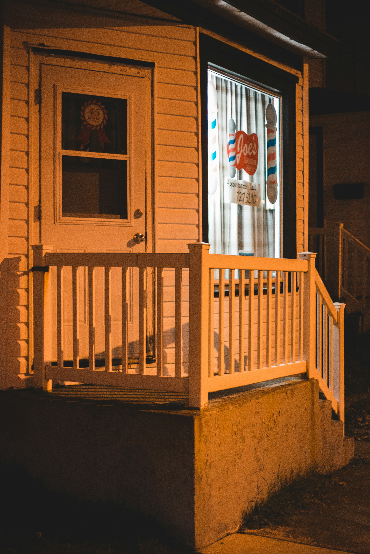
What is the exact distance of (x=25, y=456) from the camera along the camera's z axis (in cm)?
367

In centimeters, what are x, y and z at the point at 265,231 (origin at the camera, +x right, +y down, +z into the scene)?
(90, -51, 573)

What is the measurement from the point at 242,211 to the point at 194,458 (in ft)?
10.2

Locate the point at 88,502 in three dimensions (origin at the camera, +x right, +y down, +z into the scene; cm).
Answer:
(-63, 148, 335)

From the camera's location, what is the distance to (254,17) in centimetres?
488

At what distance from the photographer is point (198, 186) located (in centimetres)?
472

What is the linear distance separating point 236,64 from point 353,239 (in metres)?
3.41

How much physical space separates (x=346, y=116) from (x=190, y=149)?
5.61m

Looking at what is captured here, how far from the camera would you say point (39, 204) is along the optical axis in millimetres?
4094

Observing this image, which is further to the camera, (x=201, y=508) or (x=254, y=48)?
(x=254, y=48)

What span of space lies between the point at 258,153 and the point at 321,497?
358 centimetres

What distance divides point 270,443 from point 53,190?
2.58 m

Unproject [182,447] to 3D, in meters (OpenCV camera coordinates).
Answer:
(-0.02, 1.01, 3.02)

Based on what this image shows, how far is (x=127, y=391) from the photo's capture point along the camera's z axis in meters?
3.77

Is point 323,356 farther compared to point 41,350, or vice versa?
point 323,356

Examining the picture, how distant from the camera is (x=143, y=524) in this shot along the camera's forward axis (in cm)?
307

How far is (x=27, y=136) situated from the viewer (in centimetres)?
405

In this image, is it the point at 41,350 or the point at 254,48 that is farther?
the point at 254,48

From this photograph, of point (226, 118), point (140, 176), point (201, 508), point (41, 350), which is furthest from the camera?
point (226, 118)

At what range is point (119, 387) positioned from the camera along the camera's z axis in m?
3.92

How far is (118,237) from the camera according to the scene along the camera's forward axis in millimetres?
4344

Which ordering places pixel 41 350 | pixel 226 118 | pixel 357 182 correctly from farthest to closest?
pixel 357 182, pixel 226 118, pixel 41 350

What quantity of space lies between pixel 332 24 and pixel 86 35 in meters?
9.74
